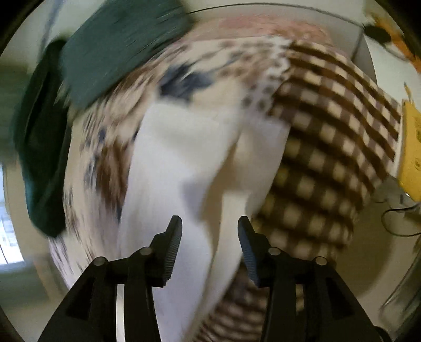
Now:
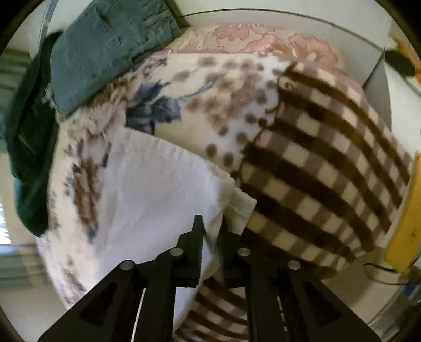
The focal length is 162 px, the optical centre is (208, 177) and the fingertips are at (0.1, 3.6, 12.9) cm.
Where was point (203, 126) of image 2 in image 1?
[235, 87]
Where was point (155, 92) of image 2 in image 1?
[184, 71]
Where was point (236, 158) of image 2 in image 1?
[267, 103]
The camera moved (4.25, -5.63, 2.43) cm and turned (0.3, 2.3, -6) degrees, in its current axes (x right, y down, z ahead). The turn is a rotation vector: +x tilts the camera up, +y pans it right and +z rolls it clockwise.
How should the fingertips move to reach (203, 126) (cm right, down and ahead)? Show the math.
Same point in image 1: (235, 87)
Lens distortion: too large to triangulate
Depth by eye ~ 15.1 cm
Right of the camera ~ -0.5 cm
Down from the camera ~ -4.9 cm
From the fingertips = (right, down, depth) - fingertips = (-0.5, -4.9, 15.1) - (0.1, 3.6, 12.9) = (-0.6, -8.5, 2.2) cm
If I closed now, would that point be between the fingertips? no
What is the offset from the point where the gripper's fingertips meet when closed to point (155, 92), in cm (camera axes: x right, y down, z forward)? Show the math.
Same point in image 1: (184, 71)
Lens distortion: too large to triangulate
Depth by eye ~ 18.6 cm
Right of the camera ~ -7.1 cm
Down from the camera ~ -11.3 cm
From the fingertips = (right, down, depth) - fingertips = (-7.1, -11.3, 18.6) - (0.1, 3.6, 12.9) = (-7.2, -14.9, 5.7) cm
If I closed now, would that point be between the fingertips? no
